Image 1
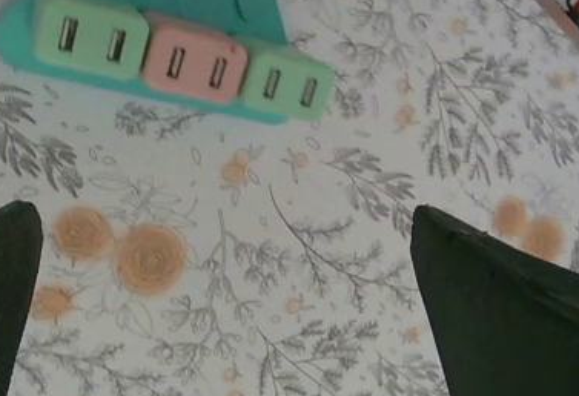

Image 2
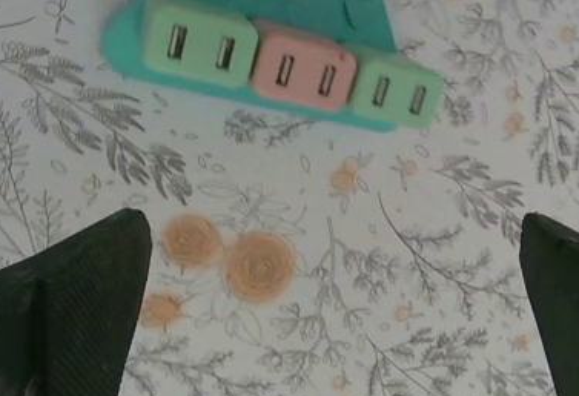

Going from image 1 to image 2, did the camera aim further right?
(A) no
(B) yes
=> A
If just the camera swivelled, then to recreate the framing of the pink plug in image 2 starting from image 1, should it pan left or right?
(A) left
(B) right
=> A
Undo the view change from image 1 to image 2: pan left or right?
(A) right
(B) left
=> A
